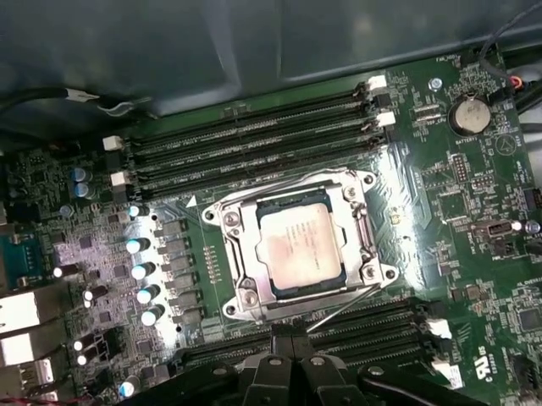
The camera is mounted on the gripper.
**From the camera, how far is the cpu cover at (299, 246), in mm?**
187 mm

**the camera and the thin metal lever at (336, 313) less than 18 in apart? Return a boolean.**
true

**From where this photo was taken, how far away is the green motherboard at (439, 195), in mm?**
195 mm

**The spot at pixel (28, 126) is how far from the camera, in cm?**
16.3 cm

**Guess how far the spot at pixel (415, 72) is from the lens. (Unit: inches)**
7.8 in

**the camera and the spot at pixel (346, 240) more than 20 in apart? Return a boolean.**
false

